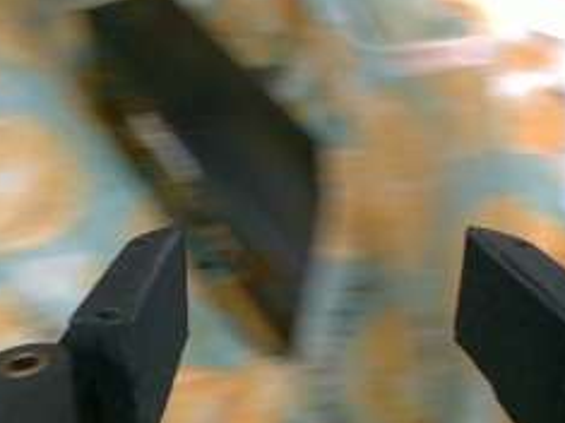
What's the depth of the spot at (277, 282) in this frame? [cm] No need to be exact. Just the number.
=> 18
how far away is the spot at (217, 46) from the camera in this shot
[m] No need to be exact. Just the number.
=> 0.22
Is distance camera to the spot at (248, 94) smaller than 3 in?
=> no
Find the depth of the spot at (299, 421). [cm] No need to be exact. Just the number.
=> 18
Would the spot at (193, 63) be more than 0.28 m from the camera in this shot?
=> no
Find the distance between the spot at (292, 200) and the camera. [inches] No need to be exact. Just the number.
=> 7
